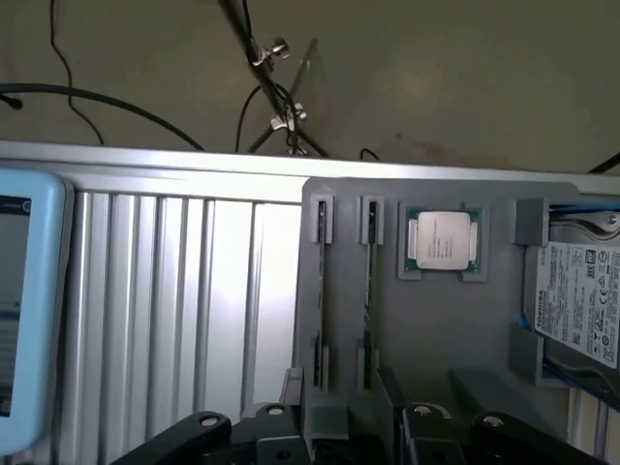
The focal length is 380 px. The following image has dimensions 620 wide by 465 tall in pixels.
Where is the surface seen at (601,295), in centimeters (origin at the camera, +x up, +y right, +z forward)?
(-3.1, 15.5, 20.1)

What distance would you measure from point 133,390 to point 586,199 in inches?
15.32

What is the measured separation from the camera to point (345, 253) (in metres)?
0.292

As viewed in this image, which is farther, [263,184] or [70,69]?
[70,69]

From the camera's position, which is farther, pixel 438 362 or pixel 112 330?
pixel 112 330

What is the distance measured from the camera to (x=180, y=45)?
117.1cm

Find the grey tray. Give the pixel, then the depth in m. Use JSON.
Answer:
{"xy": [436, 335], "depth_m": 0.291}

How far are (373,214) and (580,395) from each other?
0.218m

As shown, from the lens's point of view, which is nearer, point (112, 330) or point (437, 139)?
point (112, 330)

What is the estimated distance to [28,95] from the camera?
3.950 feet

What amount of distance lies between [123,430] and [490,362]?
0.988 ft

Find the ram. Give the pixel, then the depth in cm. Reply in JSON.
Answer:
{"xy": [369, 292], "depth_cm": 28.5}

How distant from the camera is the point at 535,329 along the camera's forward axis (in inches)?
10.33

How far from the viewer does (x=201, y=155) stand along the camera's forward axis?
0.999 ft

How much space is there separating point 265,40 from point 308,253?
106.3 cm

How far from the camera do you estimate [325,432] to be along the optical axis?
0.870ft

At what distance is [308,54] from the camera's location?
3.779 ft

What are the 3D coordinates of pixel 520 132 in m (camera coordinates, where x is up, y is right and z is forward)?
(0.315, 0.636, 1.137)

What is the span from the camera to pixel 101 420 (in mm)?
314
